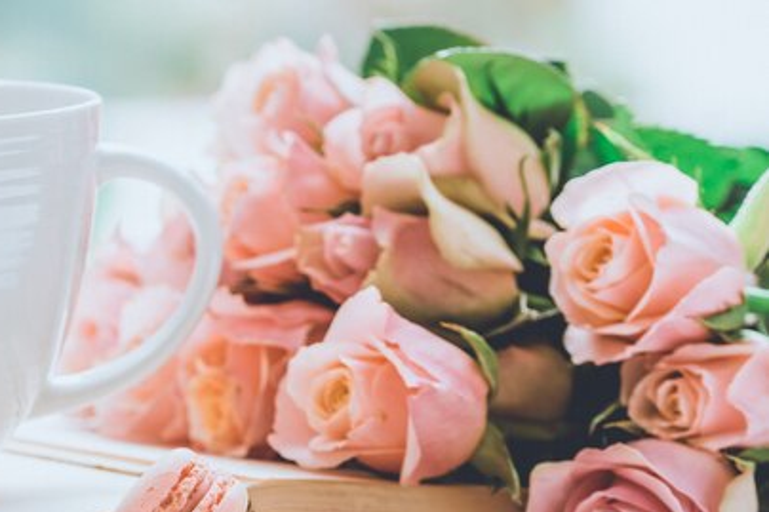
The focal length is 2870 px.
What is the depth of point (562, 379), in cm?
68.7
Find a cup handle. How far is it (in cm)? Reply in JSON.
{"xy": [185, 311], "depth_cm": 69.3}
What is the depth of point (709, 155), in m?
0.72
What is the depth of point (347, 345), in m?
0.67
